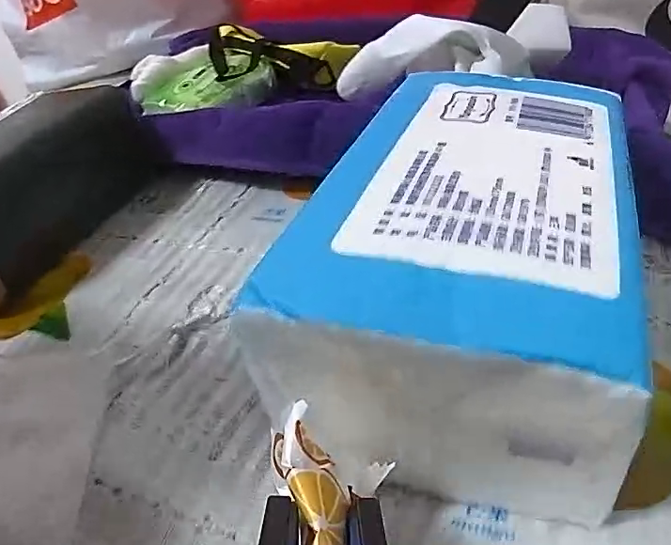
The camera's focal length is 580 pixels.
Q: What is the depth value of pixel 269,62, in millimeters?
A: 354 millimeters.
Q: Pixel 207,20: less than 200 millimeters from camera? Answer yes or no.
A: No.
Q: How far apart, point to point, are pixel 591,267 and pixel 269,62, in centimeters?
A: 29.0 centimeters.
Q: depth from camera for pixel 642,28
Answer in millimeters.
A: 373 millimeters.
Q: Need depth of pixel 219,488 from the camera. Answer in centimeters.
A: 15.0 centimeters.
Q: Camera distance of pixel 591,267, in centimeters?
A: 11.5 centimeters.
